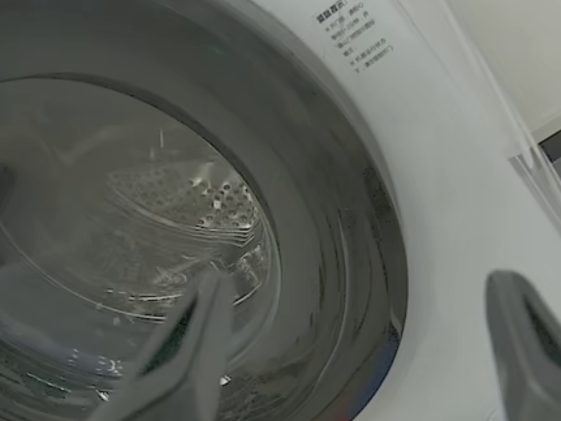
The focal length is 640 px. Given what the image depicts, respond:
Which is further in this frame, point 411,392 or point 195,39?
point 411,392

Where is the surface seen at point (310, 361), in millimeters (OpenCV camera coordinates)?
(23, 122, 517)

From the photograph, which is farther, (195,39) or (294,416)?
(294,416)

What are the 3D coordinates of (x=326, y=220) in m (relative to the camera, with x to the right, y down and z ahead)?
(0.031, 0.007, 0.449)

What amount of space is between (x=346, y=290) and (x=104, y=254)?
233mm

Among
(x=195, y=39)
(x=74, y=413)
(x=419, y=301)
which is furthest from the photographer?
(x=74, y=413)

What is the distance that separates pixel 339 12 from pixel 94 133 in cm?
20.8

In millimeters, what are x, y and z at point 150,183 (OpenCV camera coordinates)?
(-104, -21, 533)

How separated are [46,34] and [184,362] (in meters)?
0.37

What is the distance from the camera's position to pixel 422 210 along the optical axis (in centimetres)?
47.5

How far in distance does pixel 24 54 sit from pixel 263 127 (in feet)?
0.52

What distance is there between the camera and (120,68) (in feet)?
1.39

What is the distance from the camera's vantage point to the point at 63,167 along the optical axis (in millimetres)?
529

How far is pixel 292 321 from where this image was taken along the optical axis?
0.52 metres

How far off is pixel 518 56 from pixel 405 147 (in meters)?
0.64

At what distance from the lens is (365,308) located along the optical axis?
0.47 m

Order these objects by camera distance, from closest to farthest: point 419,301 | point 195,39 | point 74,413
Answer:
1. point 195,39
2. point 419,301
3. point 74,413

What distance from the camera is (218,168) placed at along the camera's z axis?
0.52 meters

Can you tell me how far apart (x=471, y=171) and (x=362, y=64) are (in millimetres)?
110

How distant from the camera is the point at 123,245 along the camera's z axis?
57.9cm

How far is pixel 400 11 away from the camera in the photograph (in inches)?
16.02

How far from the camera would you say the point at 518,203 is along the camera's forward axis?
46.3 cm
